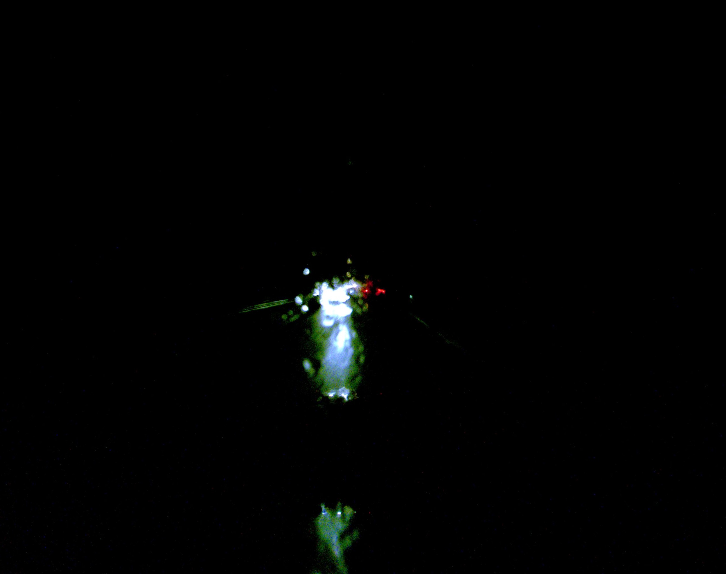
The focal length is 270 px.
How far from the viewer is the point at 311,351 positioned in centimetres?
647

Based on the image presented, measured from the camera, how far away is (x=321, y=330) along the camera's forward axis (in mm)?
9206

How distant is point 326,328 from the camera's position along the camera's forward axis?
9.54m

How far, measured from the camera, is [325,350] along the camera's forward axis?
6.48 metres

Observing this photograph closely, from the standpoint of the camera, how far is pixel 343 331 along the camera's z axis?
8.83 meters

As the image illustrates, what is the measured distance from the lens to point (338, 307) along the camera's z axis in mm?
25637

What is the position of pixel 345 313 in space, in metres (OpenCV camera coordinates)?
(-1.20, 1.46, 14.22)

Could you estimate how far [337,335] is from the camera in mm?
7995

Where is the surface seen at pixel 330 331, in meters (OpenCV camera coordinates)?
(-1.20, 1.47, 8.71)

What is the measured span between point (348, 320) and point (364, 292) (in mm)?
19529

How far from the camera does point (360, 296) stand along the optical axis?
31.2 metres

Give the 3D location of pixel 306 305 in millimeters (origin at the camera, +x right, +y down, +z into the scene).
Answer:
(-5183, 1637, 22697)

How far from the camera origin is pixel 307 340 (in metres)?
7.35

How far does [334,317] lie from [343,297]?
1362cm
